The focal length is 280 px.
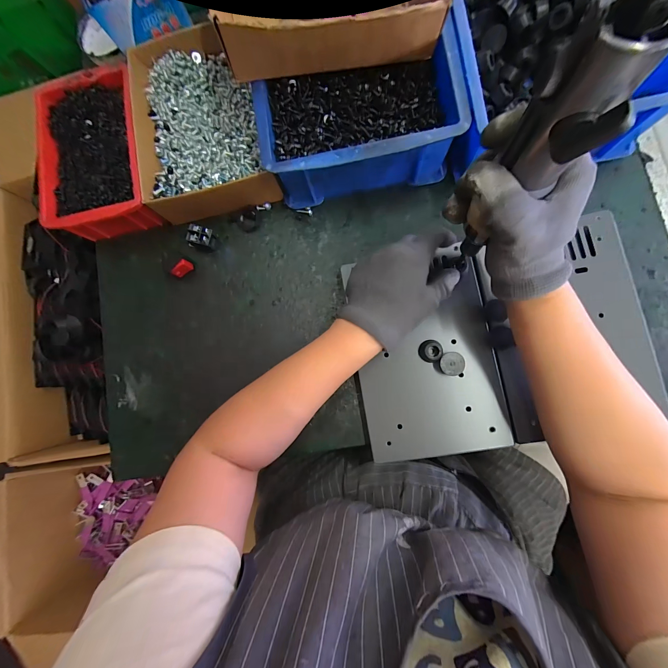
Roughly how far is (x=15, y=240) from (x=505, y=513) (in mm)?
1031

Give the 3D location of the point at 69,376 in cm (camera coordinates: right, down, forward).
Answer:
(-48.3, 7.8, 51.7)

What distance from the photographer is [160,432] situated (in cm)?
34.4

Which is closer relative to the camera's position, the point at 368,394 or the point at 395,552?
the point at 395,552

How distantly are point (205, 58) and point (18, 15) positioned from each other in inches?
18.10

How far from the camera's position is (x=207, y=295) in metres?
0.375

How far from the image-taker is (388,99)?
0.307 m

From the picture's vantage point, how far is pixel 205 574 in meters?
0.175

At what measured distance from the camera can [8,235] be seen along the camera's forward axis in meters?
0.577

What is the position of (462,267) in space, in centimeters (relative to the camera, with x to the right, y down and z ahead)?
(14.0, -7.3, 31.1)

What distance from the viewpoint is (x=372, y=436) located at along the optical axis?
1.031 feet

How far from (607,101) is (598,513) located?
0.285 meters

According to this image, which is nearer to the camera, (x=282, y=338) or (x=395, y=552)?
(x=395, y=552)

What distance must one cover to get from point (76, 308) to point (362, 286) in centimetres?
52.1

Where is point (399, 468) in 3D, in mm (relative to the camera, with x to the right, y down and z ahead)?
(85, 175, 369)

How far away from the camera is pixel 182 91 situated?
37.9cm

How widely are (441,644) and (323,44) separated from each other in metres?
0.474

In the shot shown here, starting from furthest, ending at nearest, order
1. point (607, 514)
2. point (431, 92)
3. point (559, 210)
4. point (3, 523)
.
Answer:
point (3, 523) → point (431, 92) → point (607, 514) → point (559, 210)

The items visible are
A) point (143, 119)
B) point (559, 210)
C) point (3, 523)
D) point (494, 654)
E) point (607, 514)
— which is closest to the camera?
point (494, 654)

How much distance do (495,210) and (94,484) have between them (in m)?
0.914

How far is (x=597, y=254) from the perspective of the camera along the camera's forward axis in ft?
1.005

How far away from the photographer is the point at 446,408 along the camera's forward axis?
1.017ft
